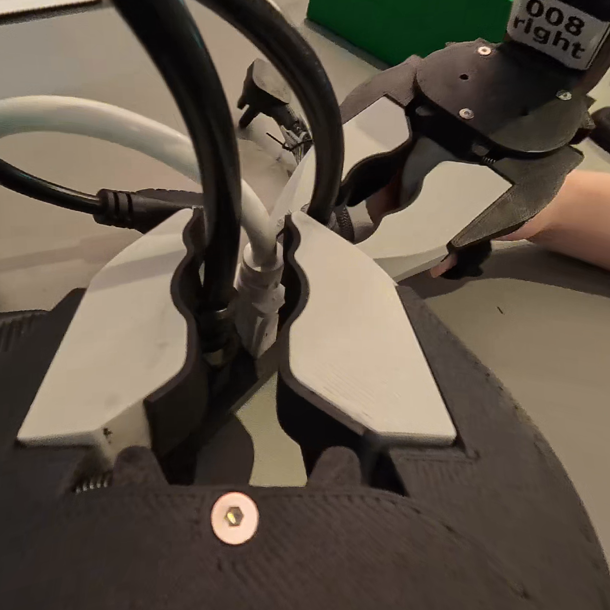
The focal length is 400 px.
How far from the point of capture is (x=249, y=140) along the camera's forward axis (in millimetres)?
282

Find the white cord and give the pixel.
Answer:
[81,118]

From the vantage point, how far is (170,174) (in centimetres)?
23.7

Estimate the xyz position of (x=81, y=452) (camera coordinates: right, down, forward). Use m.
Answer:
(-0.035, 0.022, 0.061)

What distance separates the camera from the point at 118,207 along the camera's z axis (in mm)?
164

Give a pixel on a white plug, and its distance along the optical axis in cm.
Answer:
(260,291), 13.7 cm

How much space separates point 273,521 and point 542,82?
8.18 inches

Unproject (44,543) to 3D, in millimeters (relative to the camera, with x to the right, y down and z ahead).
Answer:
(-32, 28, 49)

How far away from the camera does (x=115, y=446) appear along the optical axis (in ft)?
0.209

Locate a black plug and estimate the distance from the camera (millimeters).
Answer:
[218,324], 120 millimeters

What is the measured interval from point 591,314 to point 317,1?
417mm

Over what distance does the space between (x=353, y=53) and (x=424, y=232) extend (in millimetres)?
371

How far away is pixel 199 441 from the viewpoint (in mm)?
168

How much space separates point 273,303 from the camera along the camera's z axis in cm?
14.4

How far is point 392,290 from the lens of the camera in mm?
97

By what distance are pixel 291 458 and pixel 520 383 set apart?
143 mm

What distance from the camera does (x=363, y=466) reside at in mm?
71

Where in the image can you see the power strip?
(234, 378)
